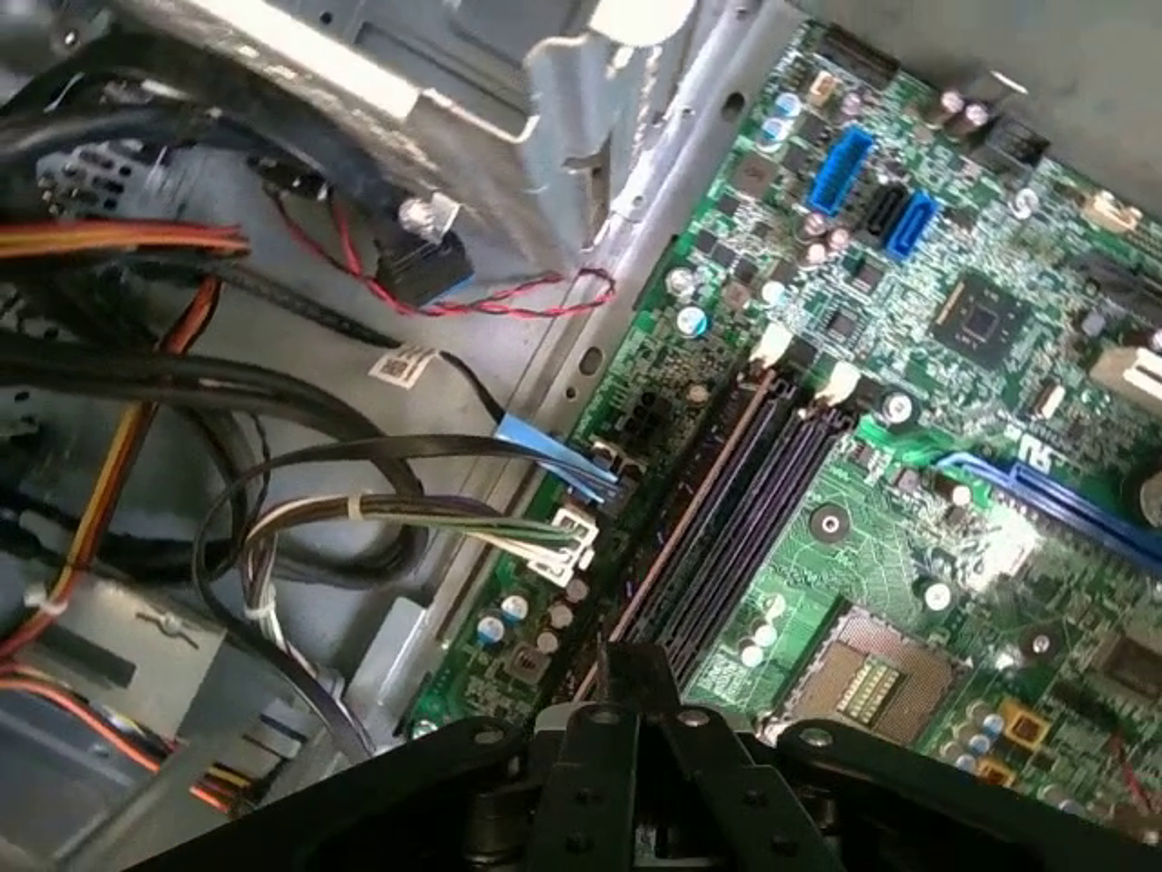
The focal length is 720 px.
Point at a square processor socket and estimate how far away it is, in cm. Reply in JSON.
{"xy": [874, 680], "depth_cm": 21.8}
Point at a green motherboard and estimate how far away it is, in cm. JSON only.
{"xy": [954, 598], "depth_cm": 21.5}
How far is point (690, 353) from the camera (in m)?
0.207
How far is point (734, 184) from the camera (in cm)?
19.9
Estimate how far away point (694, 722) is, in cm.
11.5
